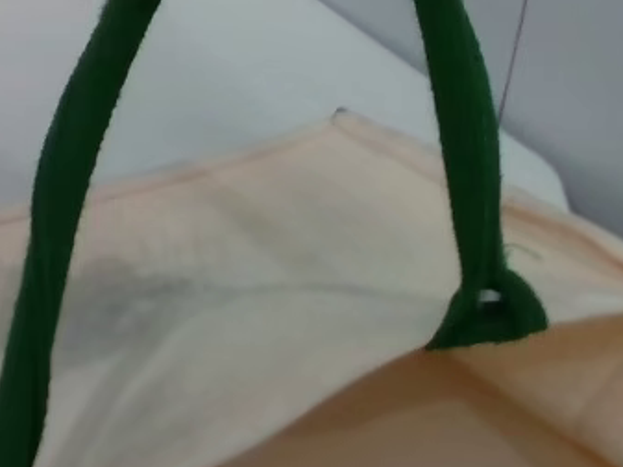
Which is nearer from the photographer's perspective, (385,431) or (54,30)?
(385,431)

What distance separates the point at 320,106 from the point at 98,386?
0.238 m

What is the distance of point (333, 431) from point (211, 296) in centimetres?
8.4

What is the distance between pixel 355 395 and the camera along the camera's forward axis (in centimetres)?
41.5

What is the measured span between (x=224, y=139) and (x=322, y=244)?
0.106 meters

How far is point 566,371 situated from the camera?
0.420 metres

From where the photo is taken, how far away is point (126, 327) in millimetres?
435

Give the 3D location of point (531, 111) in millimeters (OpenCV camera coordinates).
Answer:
(109, -60, 576)

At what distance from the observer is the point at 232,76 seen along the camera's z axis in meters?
0.612

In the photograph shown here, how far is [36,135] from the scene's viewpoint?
0.554 metres

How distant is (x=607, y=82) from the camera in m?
0.532

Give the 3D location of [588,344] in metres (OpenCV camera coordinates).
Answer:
(0.102, 0.042, 0.426)

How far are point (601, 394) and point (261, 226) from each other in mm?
162

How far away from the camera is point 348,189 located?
52.1 centimetres

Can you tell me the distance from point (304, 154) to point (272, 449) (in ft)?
0.637

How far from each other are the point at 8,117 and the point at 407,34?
0.746 feet

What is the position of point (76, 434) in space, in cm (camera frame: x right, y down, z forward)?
(-8.3, 7.1, 38.7)

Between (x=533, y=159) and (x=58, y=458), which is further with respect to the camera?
(x=533, y=159)

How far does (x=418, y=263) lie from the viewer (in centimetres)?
47.7

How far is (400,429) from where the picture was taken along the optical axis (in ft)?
1.323

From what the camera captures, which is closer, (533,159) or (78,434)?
(78,434)
